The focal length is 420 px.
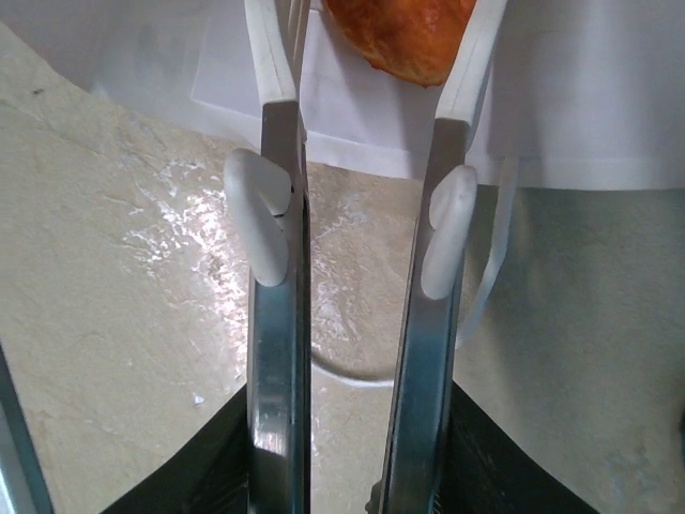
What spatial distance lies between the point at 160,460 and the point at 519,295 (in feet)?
0.579

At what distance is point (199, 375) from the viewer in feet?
0.612

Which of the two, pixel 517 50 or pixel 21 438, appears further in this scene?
pixel 21 438

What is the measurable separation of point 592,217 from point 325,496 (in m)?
0.160

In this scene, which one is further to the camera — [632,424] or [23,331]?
[23,331]

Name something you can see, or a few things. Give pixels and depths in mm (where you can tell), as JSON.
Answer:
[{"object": "white cord handle", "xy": [500, 231]}, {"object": "golden-orange toy pastry", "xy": [412, 32], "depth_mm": 130}]

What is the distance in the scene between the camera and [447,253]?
0.227 feet

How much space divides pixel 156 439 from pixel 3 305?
0.320 feet

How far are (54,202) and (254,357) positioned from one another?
0.170 meters

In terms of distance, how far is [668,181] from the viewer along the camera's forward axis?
0.154 m

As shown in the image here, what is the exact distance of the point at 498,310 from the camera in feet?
0.547

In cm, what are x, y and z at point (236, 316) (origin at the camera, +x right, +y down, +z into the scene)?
(-4.6, 2.7, 18.2)

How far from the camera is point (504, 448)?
62mm

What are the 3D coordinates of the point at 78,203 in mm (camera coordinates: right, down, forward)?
(-119, -23, 188)

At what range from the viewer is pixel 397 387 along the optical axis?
7.2 centimetres

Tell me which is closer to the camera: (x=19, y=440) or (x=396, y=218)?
(x=396, y=218)

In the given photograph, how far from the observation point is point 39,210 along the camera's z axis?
191mm

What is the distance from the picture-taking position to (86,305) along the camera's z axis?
19.2 centimetres
